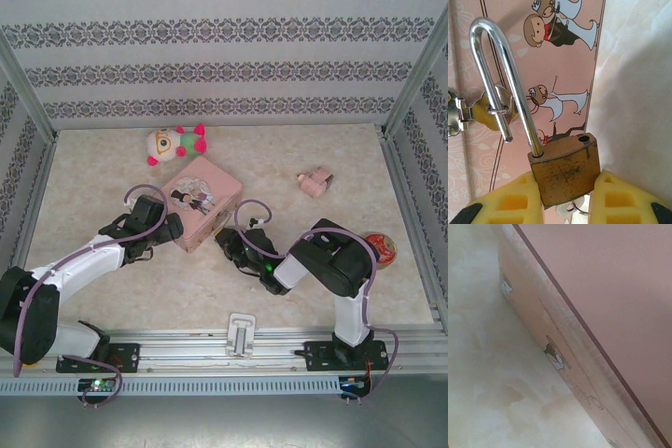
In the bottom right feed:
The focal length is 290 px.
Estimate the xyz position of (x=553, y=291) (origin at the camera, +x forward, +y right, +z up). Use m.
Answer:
(0.087, -0.002, 0.013)

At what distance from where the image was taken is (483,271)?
0.17m

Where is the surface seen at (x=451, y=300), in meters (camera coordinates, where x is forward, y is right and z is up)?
(0.165, -0.059, 0.019)

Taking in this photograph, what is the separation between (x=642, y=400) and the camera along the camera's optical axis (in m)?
0.09

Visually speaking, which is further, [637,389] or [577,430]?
[577,430]

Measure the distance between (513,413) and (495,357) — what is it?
0.105 ft

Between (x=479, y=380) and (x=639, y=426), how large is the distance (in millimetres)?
101

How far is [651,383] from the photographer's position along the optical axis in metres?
0.09

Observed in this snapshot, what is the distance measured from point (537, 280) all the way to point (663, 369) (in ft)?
0.16

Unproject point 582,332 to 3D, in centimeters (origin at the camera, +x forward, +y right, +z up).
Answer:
(8.7, 0.7, 0.1)

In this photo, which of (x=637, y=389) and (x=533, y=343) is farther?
(x=533, y=343)

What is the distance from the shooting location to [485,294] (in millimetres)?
169

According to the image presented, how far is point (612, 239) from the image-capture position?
0.09m

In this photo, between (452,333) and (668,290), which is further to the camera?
(452,333)

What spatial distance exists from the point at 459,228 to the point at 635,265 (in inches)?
4.73

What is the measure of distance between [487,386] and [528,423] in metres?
0.03

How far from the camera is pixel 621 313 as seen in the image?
0.294 ft

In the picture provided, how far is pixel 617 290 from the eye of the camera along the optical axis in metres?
0.09

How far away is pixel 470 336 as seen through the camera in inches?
6.47

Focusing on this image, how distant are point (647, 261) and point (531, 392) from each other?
101mm

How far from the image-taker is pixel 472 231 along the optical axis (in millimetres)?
174
